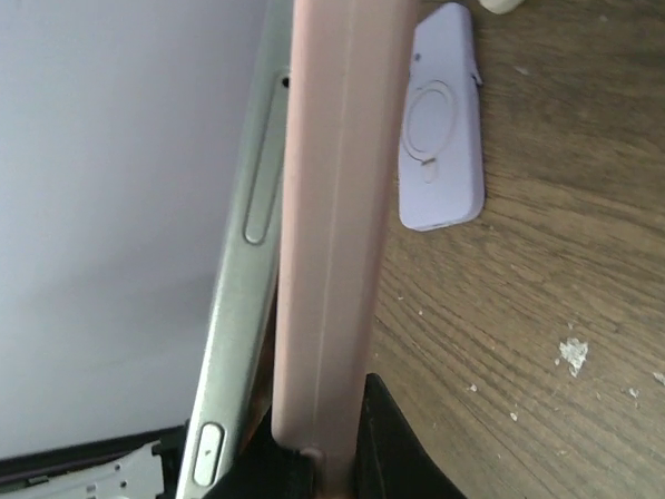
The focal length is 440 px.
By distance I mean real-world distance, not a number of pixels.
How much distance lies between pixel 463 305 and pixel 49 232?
56.5 centimetres

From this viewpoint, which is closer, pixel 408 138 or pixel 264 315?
pixel 264 315

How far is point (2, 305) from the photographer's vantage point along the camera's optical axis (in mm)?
602

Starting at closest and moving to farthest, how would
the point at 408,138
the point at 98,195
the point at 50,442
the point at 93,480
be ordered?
1. the point at 408,138
2. the point at 93,480
3. the point at 98,195
4. the point at 50,442

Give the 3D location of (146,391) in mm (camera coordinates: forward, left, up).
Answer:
(764, 327, -250)

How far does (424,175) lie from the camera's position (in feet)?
1.031

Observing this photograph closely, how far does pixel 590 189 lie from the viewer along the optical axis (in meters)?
0.222

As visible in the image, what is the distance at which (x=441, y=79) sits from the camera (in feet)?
0.984

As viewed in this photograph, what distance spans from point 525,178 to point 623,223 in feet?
0.203

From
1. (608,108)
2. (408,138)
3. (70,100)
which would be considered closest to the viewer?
(608,108)

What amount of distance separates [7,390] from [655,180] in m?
0.819

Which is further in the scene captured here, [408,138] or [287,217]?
[408,138]

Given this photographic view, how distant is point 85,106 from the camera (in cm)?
55.5

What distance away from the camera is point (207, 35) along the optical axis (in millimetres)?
587

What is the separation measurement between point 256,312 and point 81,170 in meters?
0.626

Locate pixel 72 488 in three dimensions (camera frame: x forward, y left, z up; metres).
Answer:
(0.425, 0.254, -0.234)

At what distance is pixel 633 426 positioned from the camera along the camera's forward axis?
0.671 ft

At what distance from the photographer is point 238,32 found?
603mm

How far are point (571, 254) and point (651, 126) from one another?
7.1 cm

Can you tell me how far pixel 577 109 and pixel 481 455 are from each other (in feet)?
0.717

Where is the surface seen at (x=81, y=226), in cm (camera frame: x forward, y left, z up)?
(60.9, 35.3, 3.2)

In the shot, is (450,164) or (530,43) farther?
(450,164)

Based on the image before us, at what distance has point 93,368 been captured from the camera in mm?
700
